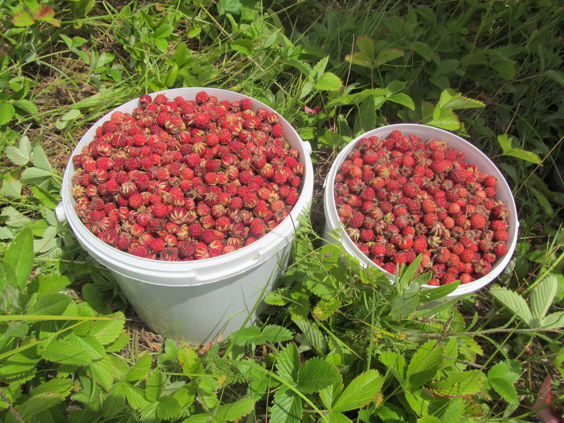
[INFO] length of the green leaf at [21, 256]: 0.045 m
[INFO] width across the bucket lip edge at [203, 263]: 0.198 m
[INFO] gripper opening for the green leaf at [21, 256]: 0.021 m
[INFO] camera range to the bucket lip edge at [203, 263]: 0.380 m
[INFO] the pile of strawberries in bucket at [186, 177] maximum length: 0.194 m
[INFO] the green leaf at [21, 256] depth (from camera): 0.385 m
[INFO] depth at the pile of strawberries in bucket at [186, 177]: 0.423 m
